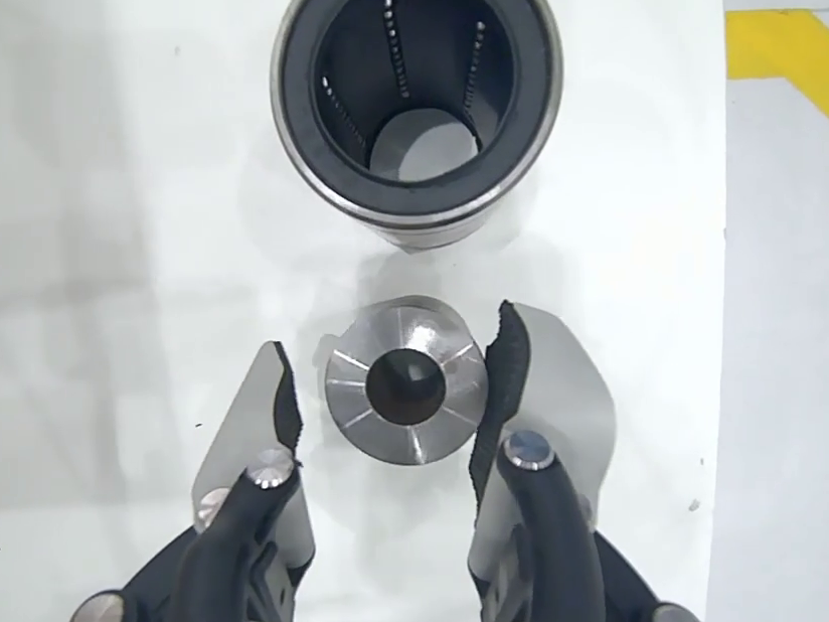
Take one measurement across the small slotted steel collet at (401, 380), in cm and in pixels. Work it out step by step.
True size ≈ 3.6 cm
Edges: (324, 380), (486, 380)
Size in the image = 486 - 324 = 162 px
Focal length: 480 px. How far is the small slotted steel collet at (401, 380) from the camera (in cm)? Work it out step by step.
Depth = focal length × true size / size in the image = 480 × 3.6 / 162 = 10.7 cm
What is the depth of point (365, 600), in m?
0.174
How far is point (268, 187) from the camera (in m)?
0.155
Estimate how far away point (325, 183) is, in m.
0.084
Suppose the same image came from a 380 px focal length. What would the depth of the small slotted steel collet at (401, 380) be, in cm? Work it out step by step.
Depth = focal length × true size / size in the image = 380 × 3.6 / 162 = 8.4 cm
